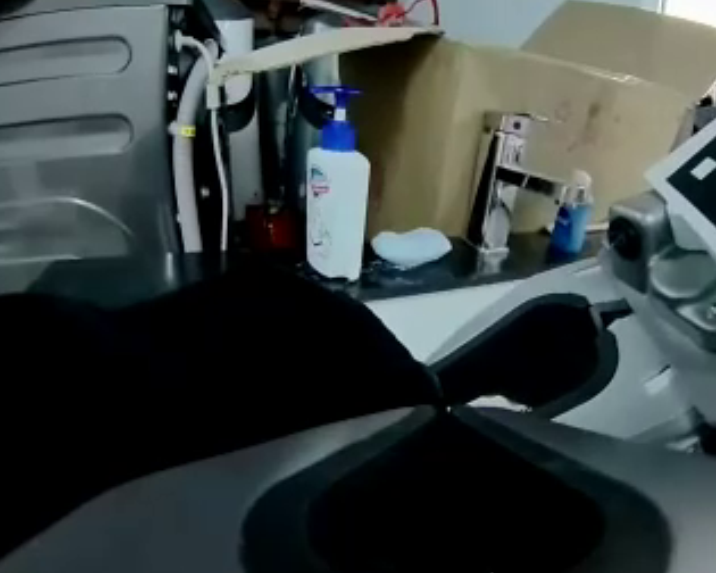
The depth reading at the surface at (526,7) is 0.888 meters.
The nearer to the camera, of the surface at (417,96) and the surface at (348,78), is the surface at (417,96).
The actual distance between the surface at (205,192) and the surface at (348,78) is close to 0.343 meters.
